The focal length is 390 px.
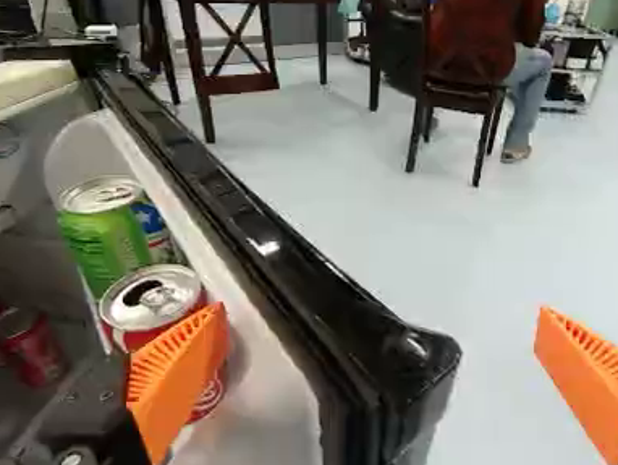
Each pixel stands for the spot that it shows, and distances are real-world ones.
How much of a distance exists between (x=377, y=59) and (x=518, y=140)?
4.057 ft

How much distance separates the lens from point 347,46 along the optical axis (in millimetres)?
4047

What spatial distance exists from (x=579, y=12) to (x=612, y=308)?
2.472 metres

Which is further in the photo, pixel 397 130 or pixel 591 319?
pixel 397 130

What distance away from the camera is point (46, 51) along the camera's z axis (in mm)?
422

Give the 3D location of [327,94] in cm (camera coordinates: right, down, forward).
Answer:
(15.8, -106.7, 301.2)

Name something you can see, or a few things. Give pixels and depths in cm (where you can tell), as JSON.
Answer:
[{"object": "floor", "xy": [502, 260], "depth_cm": 134.4}, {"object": "door", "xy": [340, 316]}]

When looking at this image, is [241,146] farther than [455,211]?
Yes

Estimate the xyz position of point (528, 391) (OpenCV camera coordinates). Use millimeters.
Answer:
(569, 417, 916)

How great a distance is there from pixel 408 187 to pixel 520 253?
63.3 centimetres

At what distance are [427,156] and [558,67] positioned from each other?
148.4cm

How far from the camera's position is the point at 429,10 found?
155.3 cm

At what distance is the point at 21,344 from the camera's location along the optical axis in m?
0.549

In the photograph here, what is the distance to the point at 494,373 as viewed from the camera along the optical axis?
0.970m

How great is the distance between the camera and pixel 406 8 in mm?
2833

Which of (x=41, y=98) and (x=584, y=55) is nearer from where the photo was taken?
(x=41, y=98)

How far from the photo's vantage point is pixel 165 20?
2.487 meters

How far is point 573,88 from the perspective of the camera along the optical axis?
2627 millimetres
